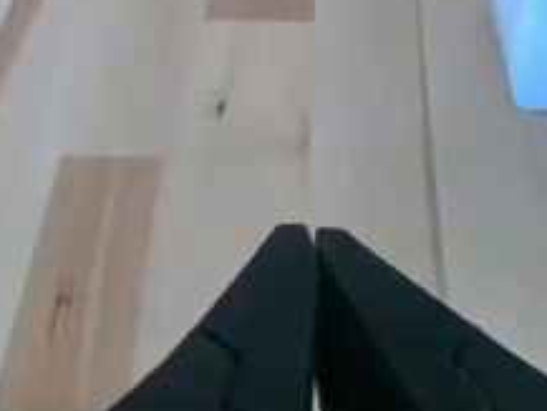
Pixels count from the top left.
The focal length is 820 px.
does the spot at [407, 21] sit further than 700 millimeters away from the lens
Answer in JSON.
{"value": false}
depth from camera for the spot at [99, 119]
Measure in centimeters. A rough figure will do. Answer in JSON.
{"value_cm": 30}
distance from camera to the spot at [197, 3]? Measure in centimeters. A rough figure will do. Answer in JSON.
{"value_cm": 33}
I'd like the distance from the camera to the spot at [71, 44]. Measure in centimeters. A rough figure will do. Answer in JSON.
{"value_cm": 32}
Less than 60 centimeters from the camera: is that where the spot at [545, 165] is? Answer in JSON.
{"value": true}
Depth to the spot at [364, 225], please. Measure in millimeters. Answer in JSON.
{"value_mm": 266}
